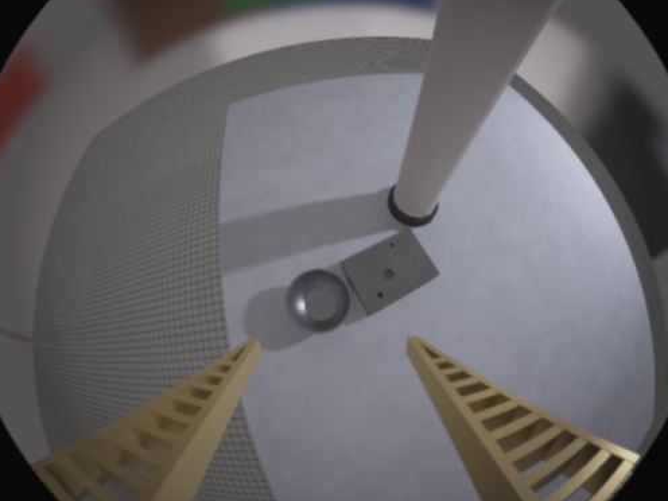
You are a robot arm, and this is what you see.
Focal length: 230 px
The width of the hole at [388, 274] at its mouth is 0.016 m.
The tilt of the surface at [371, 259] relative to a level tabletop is 0 degrees.
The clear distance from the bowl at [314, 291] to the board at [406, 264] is 0.012 m.
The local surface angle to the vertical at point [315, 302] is 90 degrees.
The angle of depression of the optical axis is 67 degrees.
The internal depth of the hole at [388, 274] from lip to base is 0.006 m.
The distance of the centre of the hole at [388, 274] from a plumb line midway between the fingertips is 0.120 m.
